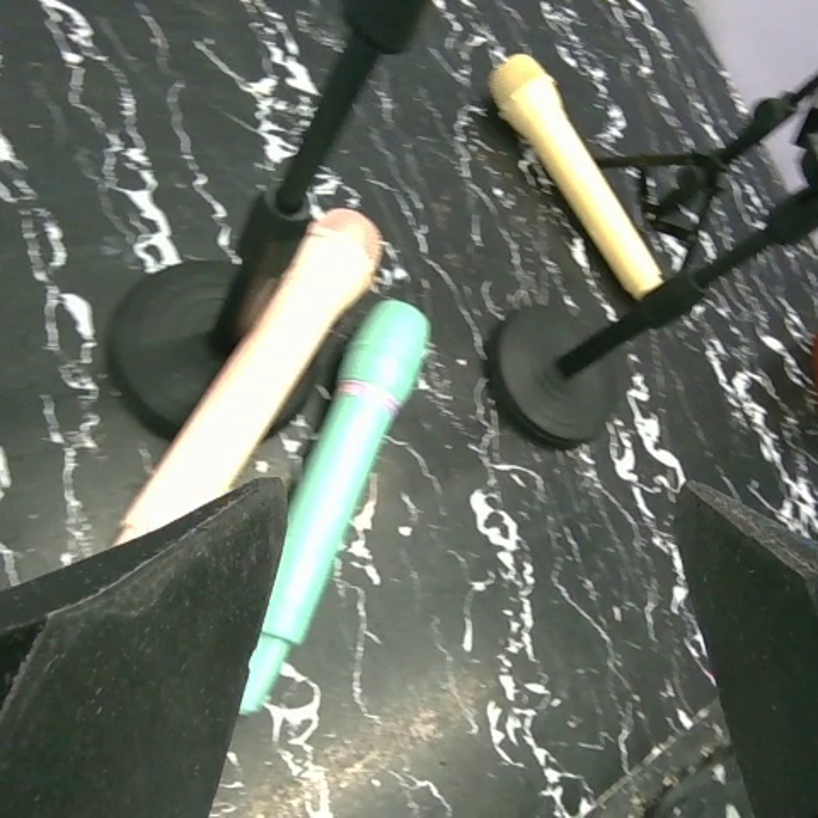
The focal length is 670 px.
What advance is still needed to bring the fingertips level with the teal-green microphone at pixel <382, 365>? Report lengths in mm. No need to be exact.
184
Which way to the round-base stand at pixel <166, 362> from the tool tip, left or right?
left
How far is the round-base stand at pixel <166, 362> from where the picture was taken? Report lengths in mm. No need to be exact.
342
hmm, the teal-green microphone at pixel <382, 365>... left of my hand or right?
left
